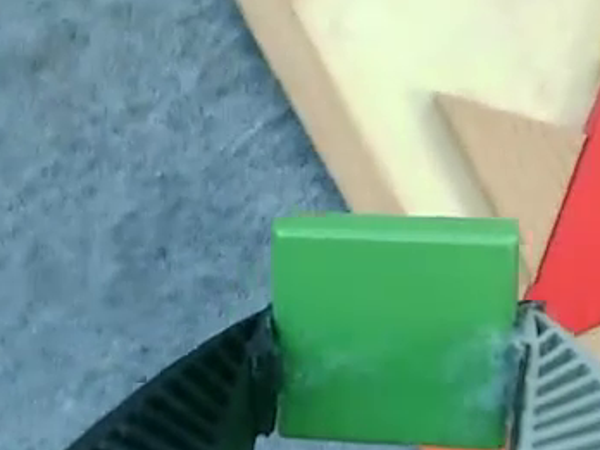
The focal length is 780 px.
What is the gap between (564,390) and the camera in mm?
105

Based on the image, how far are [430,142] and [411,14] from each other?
29mm

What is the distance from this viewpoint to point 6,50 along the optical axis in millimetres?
192

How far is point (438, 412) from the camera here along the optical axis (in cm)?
12.4

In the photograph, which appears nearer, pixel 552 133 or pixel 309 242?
pixel 309 242

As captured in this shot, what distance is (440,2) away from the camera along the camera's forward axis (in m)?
0.17

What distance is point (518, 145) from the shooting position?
16.9cm

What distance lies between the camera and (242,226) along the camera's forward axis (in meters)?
0.19

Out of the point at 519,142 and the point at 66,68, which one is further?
the point at 66,68

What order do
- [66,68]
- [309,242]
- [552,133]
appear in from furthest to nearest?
[66,68]
[552,133]
[309,242]

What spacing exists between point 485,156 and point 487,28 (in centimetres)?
2.8

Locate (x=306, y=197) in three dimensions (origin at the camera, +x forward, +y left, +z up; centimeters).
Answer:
(18.6, -0.1, 0.7)

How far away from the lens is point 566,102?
0.553ft

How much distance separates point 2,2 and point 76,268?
67 millimetres

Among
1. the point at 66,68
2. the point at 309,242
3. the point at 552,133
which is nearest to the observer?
the point at 309,242

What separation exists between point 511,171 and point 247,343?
80mm

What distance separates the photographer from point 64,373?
0.20 m

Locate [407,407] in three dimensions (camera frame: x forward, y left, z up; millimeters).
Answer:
(125, -17, -29)

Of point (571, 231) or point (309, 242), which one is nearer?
point (309, 242)

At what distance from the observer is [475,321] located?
0.12 metres

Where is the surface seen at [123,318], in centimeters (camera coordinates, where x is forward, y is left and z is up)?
(19.9, 4.5, -2.4)

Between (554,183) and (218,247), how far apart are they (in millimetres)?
80
